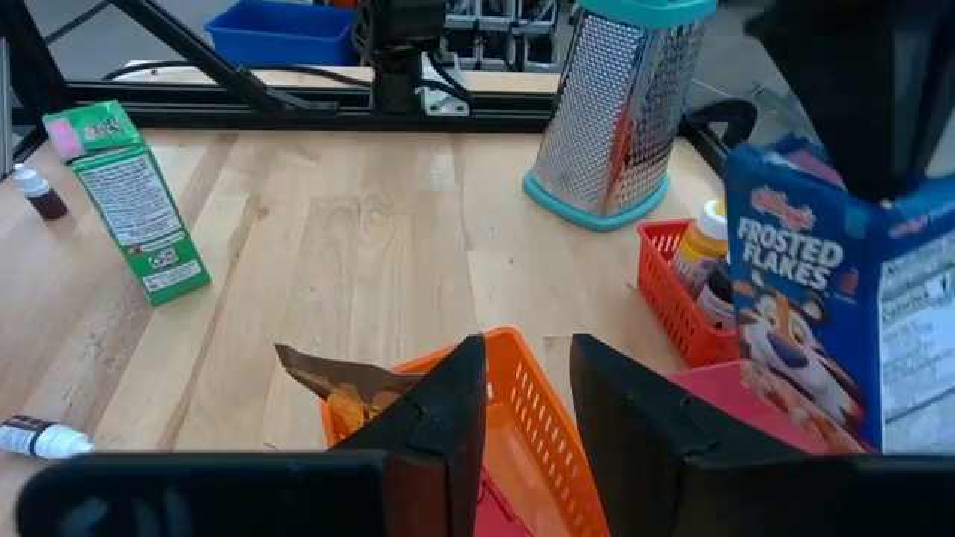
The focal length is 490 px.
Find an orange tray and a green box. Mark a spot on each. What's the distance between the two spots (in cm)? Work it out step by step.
Orange tray: pixel (534, 461), depth ≈ 28.2 cm
Green box: pixel (100, 146), depth ≈ 28.1 cm
Difference in the image plane ≈ 31.5 cm
Depth difference = 28.2 - 28.1 = 0.1 cm
Distance = √(difference in the image plane² + depth difference²) = √(31.5² + 0.1²) = 31.5 cm
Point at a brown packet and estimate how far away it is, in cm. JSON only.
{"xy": [355, 387], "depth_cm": 19.2}
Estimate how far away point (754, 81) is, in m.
2.89
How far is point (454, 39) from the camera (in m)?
2.03
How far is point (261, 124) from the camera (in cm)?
53.6
